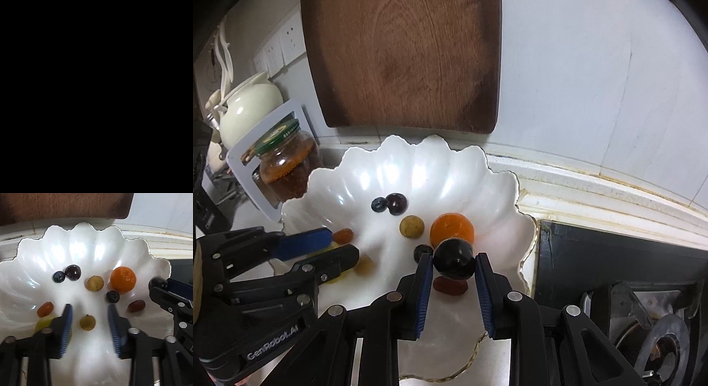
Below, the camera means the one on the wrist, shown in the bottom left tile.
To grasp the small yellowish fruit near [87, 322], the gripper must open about 2.4 cm.
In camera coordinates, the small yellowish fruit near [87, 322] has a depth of 17.5 cm.
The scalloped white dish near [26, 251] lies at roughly 19.2 cm from the camera.
